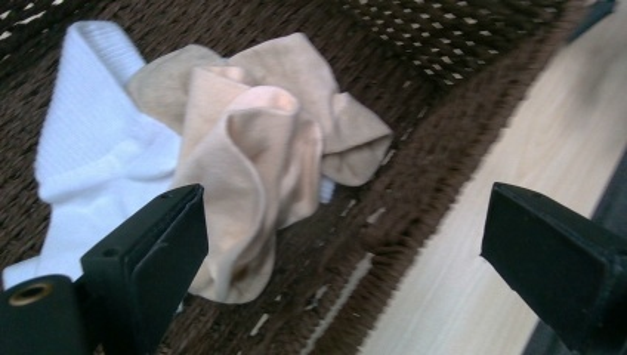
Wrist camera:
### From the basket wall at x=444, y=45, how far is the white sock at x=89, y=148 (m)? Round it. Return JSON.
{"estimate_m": 0.23}

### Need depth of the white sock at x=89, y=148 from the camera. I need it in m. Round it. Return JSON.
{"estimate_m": 0.19}

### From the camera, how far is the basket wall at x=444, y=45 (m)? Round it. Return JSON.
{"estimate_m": 0.22}

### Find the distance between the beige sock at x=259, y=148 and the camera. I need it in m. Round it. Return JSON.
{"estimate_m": 0.17}

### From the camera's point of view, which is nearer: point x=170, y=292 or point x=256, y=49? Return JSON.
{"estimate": "point x=170, y=292"}

